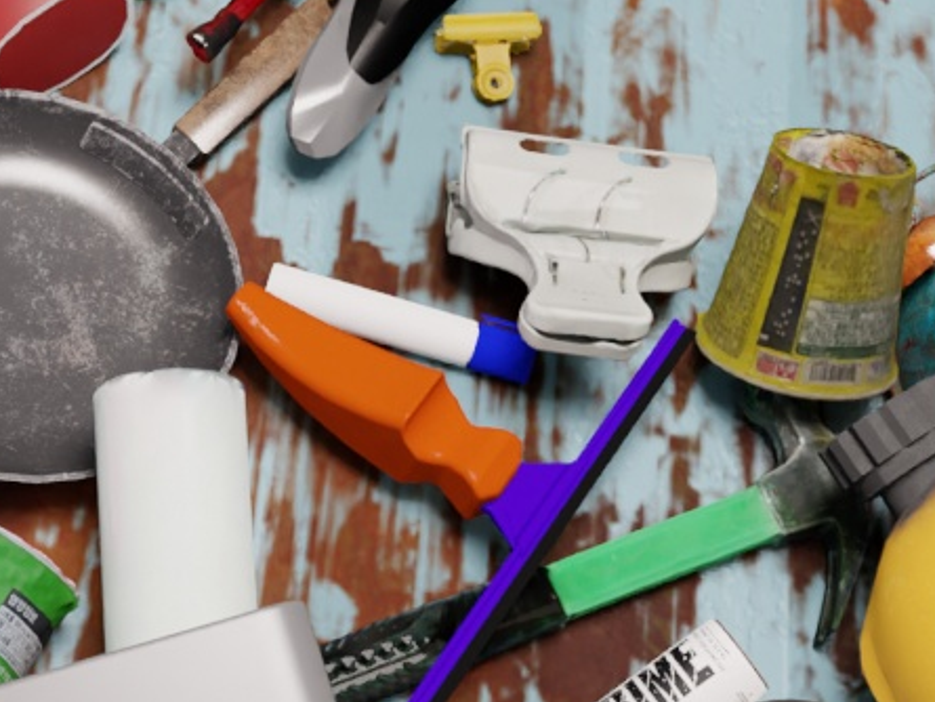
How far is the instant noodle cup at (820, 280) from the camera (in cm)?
91.6
